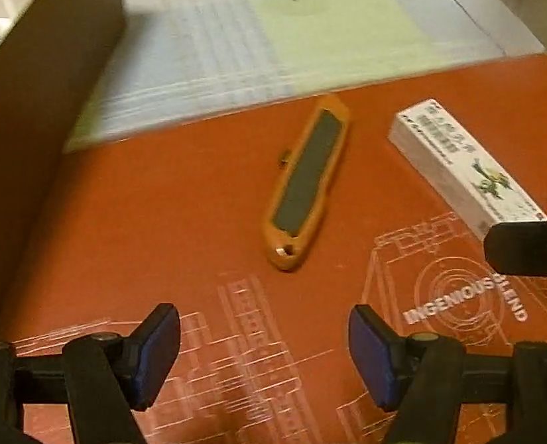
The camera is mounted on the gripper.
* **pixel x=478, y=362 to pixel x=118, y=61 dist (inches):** 14
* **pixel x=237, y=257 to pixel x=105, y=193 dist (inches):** 4
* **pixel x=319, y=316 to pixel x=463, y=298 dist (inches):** 4
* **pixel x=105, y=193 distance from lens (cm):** 31
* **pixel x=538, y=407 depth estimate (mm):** 68
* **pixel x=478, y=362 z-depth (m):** 0.09
